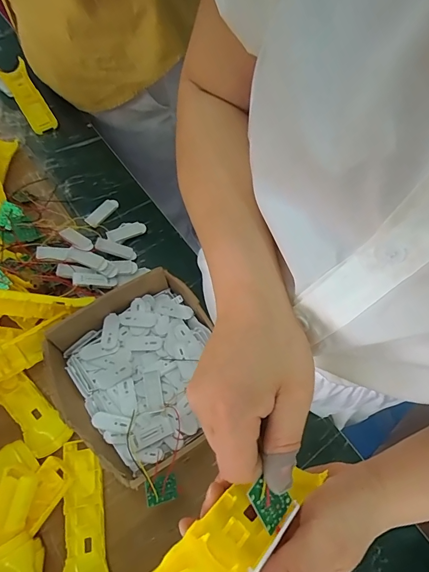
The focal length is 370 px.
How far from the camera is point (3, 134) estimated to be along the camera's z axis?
2.214 ft

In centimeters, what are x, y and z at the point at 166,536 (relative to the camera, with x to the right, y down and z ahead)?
(-5.7, 29.7, 41.9)

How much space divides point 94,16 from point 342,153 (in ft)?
1.67

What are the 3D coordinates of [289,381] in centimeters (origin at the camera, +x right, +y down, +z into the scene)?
(4.1, 5.3, 19.6)

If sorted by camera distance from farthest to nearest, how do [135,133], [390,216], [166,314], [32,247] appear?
1. [135,133]
2. [32,247]
3. [166,314]
4. [390,216]

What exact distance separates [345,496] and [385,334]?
0.347 feet

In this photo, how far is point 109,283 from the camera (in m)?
0.54

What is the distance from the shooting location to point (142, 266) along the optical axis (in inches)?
22.04

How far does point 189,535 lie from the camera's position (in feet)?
0.66

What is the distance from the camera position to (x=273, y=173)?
0.22 metres

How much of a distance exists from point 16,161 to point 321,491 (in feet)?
2.19

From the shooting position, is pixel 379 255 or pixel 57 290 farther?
pixel 57 290

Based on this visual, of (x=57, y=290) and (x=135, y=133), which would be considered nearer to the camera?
(x=57, y=290)

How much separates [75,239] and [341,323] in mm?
466

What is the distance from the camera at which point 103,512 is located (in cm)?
41.3

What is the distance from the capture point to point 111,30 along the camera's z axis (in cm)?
55.8

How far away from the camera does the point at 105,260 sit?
0.54 meters

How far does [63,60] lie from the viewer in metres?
0.63

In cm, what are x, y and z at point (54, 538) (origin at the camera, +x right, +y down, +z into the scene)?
(-18.8, 29.8, 42.3)

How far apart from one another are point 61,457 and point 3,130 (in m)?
0.56

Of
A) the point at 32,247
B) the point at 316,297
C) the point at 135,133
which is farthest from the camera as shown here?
the point at 135,133

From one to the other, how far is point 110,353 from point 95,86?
0.46 m
